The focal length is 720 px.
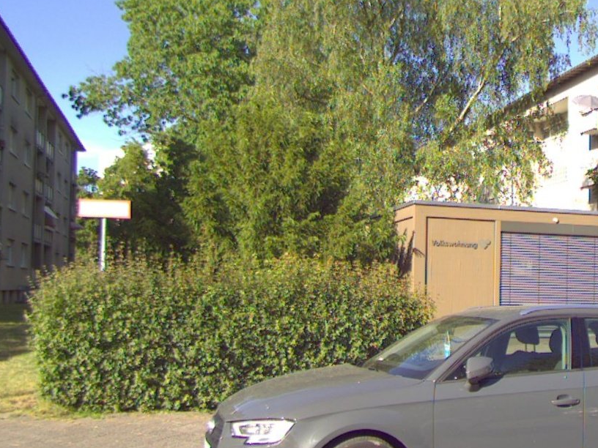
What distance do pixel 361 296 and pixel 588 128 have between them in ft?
101

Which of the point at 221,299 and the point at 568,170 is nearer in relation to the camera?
the point at 221,299

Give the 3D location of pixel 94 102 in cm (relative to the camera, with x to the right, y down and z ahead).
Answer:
(-1023, -590, 3972)

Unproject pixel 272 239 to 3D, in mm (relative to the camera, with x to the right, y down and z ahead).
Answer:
(-449, 307, 14165)

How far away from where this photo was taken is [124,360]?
867cm

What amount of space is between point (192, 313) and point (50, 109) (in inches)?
1752

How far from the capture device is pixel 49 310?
861cm

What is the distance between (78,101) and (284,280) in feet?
109

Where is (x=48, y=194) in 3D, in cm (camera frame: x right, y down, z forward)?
(-1606, -176, 5073)

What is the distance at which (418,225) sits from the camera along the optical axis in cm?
1481

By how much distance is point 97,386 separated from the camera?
8.62m

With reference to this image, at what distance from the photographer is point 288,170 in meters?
14.6

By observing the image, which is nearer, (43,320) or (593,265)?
(43,320)

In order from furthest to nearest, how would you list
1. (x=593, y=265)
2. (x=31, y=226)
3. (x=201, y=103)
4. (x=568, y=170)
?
(x=31, y=226)
(x=568, y=170)
(x=201, y=103)
(x=593, y=265)

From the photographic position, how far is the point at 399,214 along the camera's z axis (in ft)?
51.4

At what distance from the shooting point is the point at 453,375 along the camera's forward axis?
4.47 metres

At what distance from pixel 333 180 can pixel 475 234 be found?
3206 millimetres

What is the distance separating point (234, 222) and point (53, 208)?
41329mm

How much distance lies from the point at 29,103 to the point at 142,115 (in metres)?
10.4

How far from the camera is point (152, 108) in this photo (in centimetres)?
3541

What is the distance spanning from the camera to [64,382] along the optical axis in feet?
28.3

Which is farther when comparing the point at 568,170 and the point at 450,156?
the point at 568,170

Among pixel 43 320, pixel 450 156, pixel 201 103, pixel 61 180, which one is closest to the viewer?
pixel 43 320
